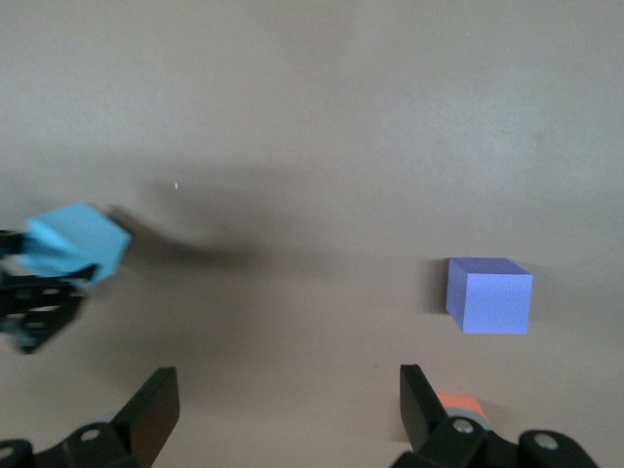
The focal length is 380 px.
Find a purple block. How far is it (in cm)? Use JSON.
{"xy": [489, 293], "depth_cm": 35.1}
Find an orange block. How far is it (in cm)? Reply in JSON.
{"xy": [460, 402], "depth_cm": 43.3}
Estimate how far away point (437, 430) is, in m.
0.10
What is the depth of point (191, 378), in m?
0.46
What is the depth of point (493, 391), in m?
0.44
